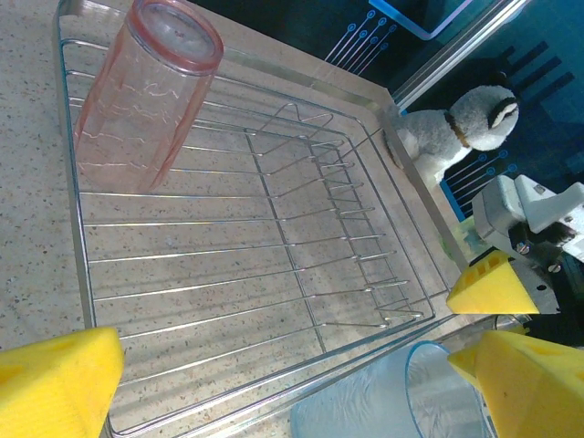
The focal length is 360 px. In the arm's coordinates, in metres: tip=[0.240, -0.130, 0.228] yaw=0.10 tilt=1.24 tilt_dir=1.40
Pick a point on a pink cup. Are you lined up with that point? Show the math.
Pink cup: at (146, 95)
Going straight down, the gripper lands at: (98, 436)
Error right in the picture ≈ -0.058 m, ignoring height (the point only appears right of the landing spot because of the viewpoint)
Error up in the picture ≈ 0.173 m
Picture right, in the arm's axes = (cos(yaw), sin(yaw)) = (cos(0.10), sin(0.10)) = (0.995, 0.100)
Picture up, in the arm's axes = (-sin(yaw), cos(yaw)) = (-0.100, 0.995)
Move = error right × picture right + error up × picture up = -0.058 × (0.995, 0.100) + 0.173 × (-0.100, 0.995) = (-0.075, 0.166) m
Target = tip + move = (0.240, -0.130) + (-0.075, 0.166) = (0.165, 0.036) m
Distance to move = √((-0.075)² + 0.166²) = 0.182 m
Lined up (within 0.02 m)? 0.182 ≥ 0.02, so no
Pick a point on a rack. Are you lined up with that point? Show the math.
Rack: at (273, 229)
Going straight down, the gripper lands at: (98, 436)
Error right in the picture ≈ 0.123 m
Error up in the picture ≈ 0.222 m
Picture right, in the arm's axes = (cos(yaw), sin(yaw)) = (cos(0.10), sin(0.10)) = (0.995, 0.100)
Picture up, in the arm's axes = (-sin(yaw), cos(yaw)) = (-0.100, 0.995)
Move = error right × picture right + error up × picture up = 0.123 × (0.995, 0.100) + 0.222 × (-0.100, 0.995) = (0.100, 0.233) m
Target = tip + move = (0.240, -0.130) + (0.100, 0.233) = (0.340, 0.103) m
Distance to move = √(0.100² + 0.233²) = 0.254 m
Lined up (within 0.02 m)? 0.254 ≥ 0.02, so no
